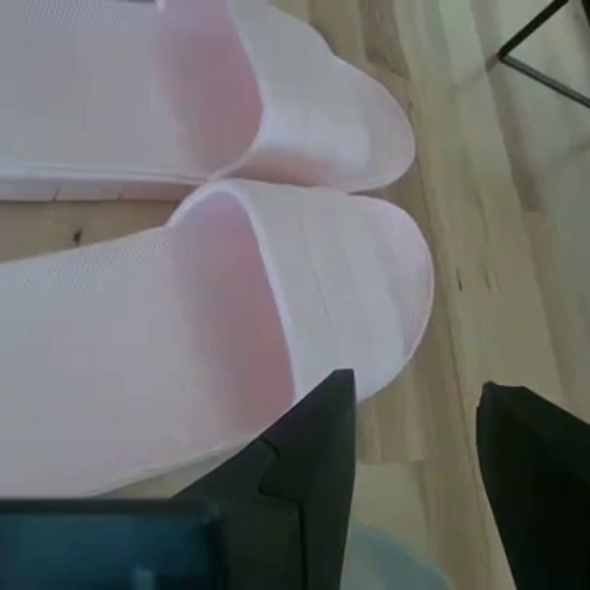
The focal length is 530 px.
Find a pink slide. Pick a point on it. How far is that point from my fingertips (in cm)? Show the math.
Where the fingertips would meet: at (418, 389), depth ≈ 10.9 cm
Pink slide: at (53, 376), depth ≈ 16.8 cm
Forward = object depth - fingertip depth = 16.8 - 10.9 = 5.9 cm
Right of the fingertips ≈ -11.0 cm
Down from the fingertips ≈ 0.6 cm
Distance = sqrt(forward^2 + right^2 + down^2) = sqrt(5.9^2 + (-11.0)^2 + 0.6^2) = 12.5 cm
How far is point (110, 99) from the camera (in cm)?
21.4
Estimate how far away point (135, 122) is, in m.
0.217
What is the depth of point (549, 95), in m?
0.507
